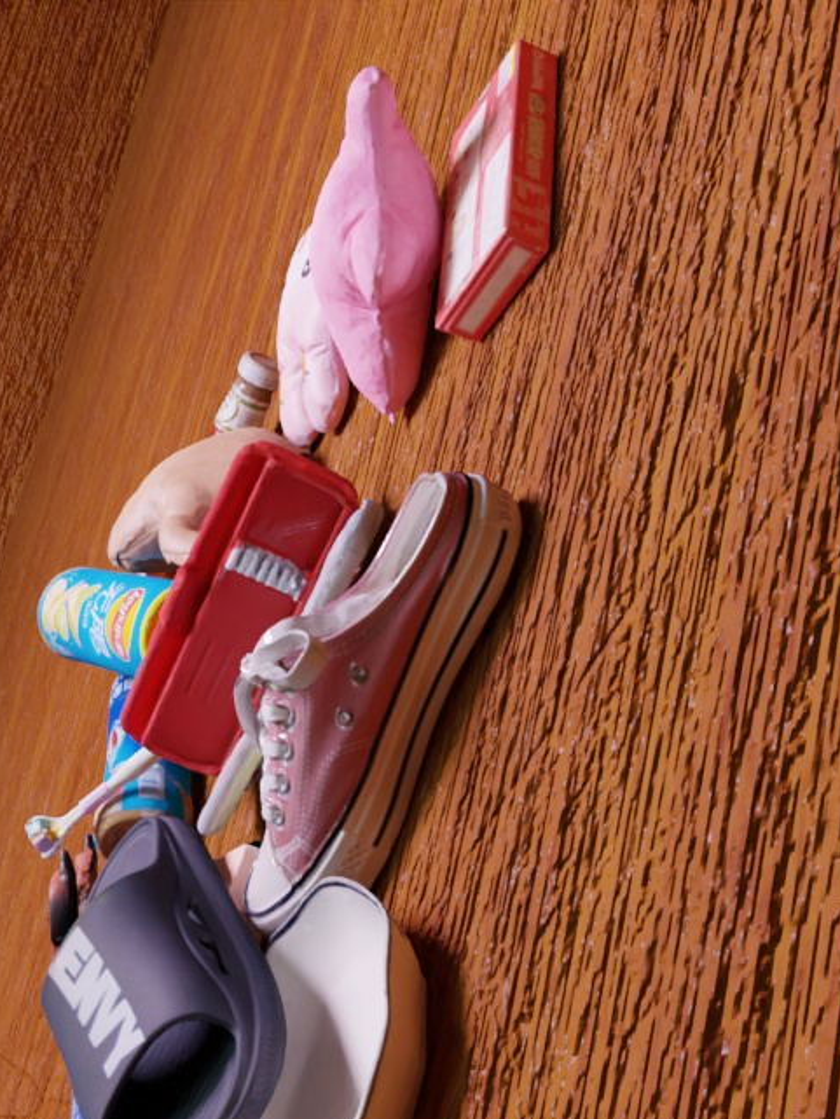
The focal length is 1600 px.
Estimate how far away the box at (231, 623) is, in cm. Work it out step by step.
Edges: (310, 459), (153, 751)
Actual span parallel to the image plane: about 18.3 cm
Span in pixels = sqrt((310 - 153)^2 + (751 - 459)^2) = 332 px
Depth = focal length * actual span / span in pixels = 1600 * 18.3 / 332 = 88.2 cm
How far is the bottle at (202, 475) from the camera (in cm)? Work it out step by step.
Edges: (276, 363), (118, 566)
Actual span parallel to the image plane: about 19.2 cm
Span in pixels = sqrt((276 - 118)^2 + (566 - 363)^2) = 257 px
Depth = focal length * actual span / span in pixels = 1600 * 19.2 / 257 = 119.5 cm
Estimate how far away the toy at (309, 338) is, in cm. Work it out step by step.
Edges: (302, 233), (316, 438)
Actual span parallel to the image plane: about 13.5 cm
Span in pixels = sqrt((316 - 302)^2 + (438 - 233)^2) = 205 px
Depth = focal length * actual span / span in pixels = 1600 * 13.5 / 205 = 105.4 cm
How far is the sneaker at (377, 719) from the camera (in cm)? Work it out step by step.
Edges: (459, 473), (260, 930)
Actual span parallel to the image plane: about 22.5 cm
Span in pixels = sqrt((459 - 260)^2 + (930 - 473)^2) = 498 px
Depth = focal length * actual span / span in pixels = 1600 * 22.5 / 498 = 72.3 cm
